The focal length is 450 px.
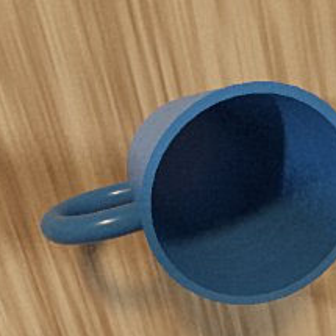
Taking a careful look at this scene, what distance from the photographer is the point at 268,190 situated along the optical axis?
208 millimetres

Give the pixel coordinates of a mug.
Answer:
(231, 192)

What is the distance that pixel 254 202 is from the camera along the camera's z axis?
21.7 cm

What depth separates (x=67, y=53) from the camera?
20.9 centimetres

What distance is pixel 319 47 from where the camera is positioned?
22.4 cm

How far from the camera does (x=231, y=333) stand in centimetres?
23.4
